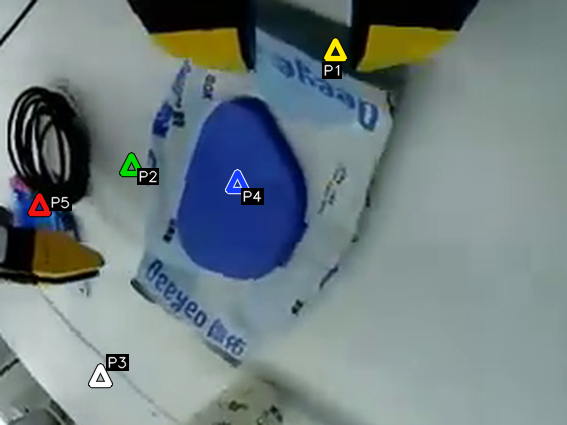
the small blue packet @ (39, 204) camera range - 362mm.
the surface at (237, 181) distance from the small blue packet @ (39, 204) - 273mm.
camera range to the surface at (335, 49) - 165mm.
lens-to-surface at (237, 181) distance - 209mm.
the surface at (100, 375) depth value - 517mm.
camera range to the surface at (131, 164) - 269mm.
